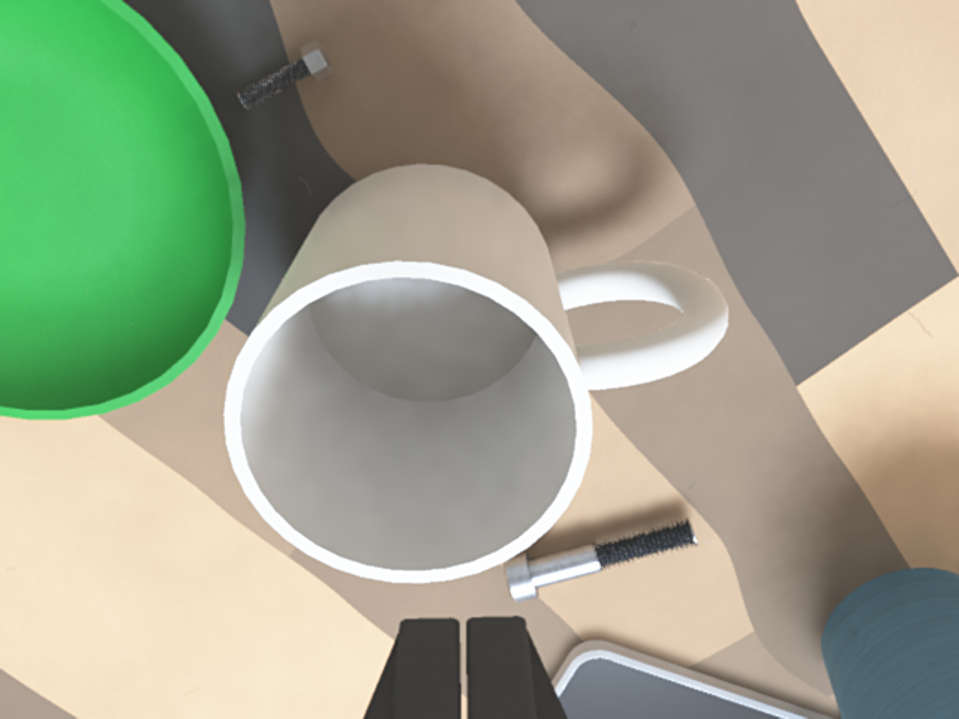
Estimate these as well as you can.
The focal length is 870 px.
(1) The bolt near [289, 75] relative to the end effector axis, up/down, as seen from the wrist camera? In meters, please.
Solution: 0.055m up
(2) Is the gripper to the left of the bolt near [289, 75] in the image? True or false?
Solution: false
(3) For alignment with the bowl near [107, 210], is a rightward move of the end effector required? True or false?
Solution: false
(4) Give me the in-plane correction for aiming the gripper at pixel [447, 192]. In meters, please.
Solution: 0.002m left; 0.030m up
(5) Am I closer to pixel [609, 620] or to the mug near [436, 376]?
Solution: the mug near [436, 376]
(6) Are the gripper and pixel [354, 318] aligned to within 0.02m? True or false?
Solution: false
